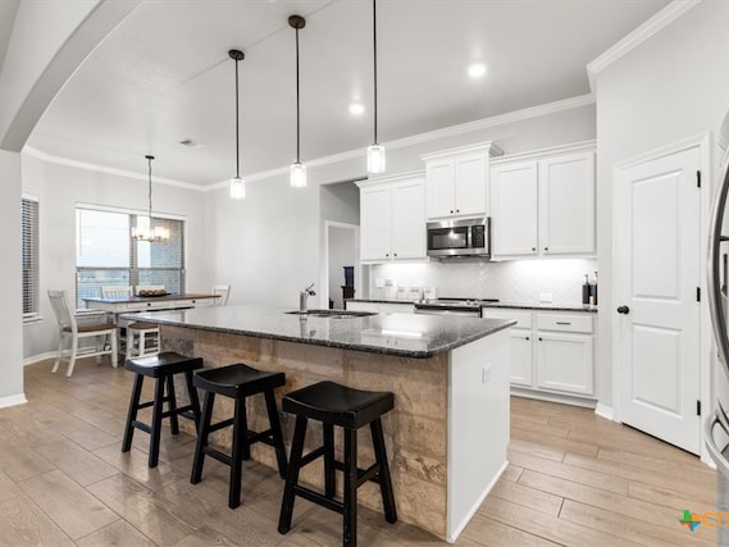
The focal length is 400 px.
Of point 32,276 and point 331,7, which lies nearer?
point 331,7

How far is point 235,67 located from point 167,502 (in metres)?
3.25

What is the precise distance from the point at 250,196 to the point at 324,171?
1.81 meters

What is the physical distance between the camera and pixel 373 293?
18.5 ft

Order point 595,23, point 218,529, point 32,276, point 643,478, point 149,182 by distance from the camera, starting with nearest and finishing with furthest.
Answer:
point 218,529 < point 643,478 < point 595,23 < point 32,276 < point 149,182

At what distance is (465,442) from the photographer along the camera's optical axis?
1.97 m

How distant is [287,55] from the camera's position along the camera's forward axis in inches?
129

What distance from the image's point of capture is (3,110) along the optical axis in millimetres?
3687

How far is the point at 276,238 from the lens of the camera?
682cm

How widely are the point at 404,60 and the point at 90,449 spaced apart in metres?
3.75

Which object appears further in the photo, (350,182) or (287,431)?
(350,182)

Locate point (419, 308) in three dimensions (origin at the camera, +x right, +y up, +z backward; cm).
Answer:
(61, -38, -442)

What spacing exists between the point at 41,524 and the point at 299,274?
4636mm

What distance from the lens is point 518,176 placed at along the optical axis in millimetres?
4115

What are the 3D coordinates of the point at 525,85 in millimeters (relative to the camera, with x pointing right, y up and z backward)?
(1510, 1757, -3710)

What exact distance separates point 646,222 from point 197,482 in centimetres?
351

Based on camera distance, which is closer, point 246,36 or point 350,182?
point 246,36

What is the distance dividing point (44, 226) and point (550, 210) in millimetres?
6779

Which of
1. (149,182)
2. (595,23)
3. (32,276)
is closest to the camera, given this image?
(595,23)

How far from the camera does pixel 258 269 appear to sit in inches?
281

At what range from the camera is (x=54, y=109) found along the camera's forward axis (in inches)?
173

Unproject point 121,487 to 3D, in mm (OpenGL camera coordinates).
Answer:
(-1380, -1216, -2340)

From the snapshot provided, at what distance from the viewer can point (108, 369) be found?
5357mm
